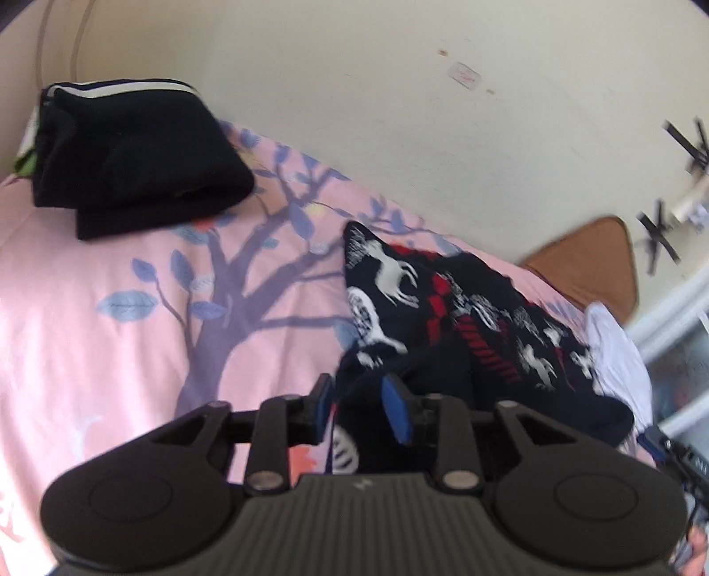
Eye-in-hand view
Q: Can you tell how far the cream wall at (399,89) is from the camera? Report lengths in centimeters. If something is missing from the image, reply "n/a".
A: 32.2 cm.
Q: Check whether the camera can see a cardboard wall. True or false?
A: False.
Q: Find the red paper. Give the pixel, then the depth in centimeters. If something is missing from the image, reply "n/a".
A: n/a
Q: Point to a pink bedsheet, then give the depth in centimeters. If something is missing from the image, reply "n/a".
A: (111,275), 17.1 cm
